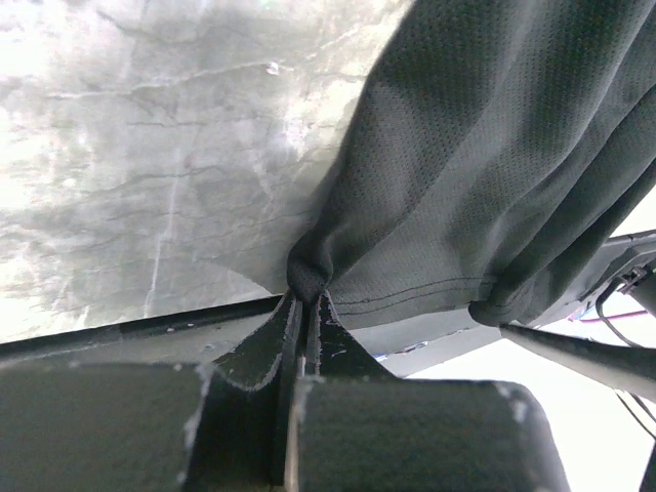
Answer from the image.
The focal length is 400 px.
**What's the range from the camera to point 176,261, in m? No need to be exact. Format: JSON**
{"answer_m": 0.11}

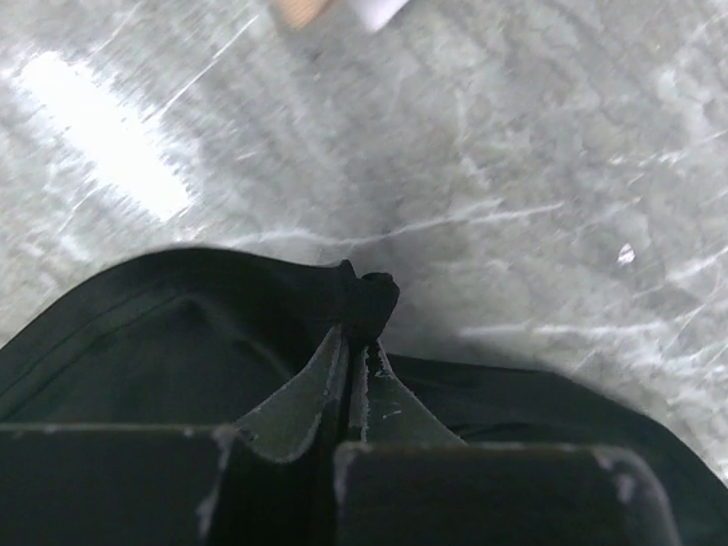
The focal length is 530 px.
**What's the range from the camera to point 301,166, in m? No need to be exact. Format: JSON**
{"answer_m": 0.17}

